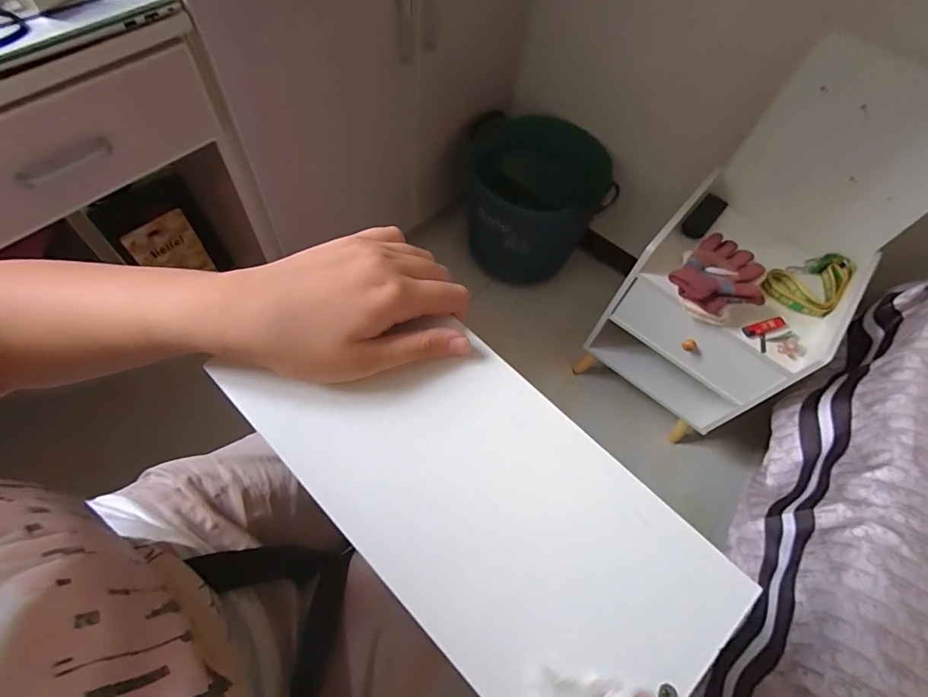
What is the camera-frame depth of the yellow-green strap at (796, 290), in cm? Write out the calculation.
Edges: (761, 284), (849, 284)
Real span parallel to the image plane ~ 15.9 cm
Apparent span = 849 - 761 = 88 px
Focal length ~ 460 px
Distance from the camera = focal length * real span / apparent span = 460 * 15.9 / 88 = 83.1 cm
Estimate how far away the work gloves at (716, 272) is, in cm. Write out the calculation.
Edges: (700, 241), (763, 304)
Real span parallel to the image plane ~ 15.4 cm
Apparent span = sqrt((763 - 700)**2 + (304 - 241)**2) = 89 px
Distance from the camera = focal length * real span / apparent span = 460 * 15.4 / 89 = 79.6 cm
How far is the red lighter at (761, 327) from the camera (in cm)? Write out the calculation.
Edges: (743, 333), (785, 321)
Real span parallel to the image plane ~ 7.5 cm
Apparent span = sqrt((785 - 743)**2 + (333 - 321)**2) = 44 px
Distance from the camera = focal length * real span / apparent span = 460 * 7.5 / 44 = 78.4 cm
